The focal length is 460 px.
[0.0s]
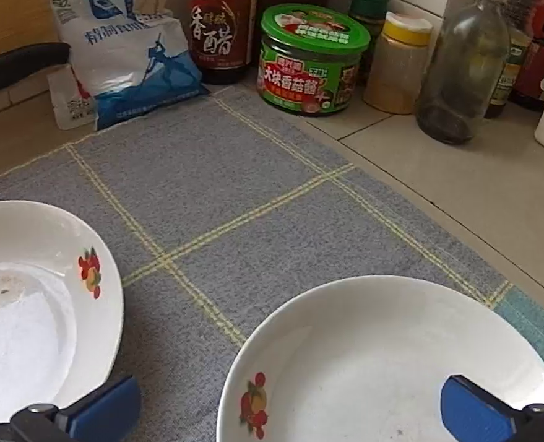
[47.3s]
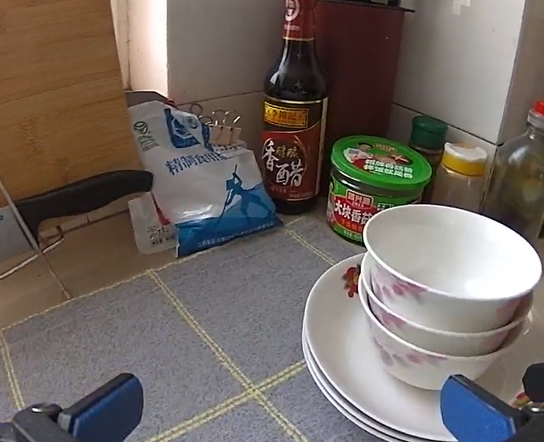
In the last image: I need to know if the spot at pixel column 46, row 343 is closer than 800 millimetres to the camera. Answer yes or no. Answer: yes
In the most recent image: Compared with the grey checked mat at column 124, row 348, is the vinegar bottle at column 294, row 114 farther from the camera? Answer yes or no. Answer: yes
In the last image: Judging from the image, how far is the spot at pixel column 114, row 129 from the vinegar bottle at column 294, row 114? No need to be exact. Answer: 173 millimetres
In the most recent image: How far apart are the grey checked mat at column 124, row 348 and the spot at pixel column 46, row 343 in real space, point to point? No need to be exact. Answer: 66 millimetres
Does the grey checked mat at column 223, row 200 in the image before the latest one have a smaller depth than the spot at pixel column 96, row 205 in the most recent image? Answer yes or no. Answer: yes
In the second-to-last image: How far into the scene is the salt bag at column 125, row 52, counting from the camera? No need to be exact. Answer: 379 millimetres
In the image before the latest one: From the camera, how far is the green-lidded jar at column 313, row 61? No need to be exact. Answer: 394 millimetres
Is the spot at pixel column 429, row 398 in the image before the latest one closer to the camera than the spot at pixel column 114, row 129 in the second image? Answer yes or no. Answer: yes
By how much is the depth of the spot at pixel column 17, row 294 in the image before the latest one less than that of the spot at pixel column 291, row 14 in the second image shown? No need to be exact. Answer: 170 millimetres
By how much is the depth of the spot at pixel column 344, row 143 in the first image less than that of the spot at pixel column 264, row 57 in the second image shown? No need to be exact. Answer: 126 millimetres
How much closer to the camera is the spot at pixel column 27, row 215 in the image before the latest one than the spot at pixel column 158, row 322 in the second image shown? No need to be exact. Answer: 89 millimetres
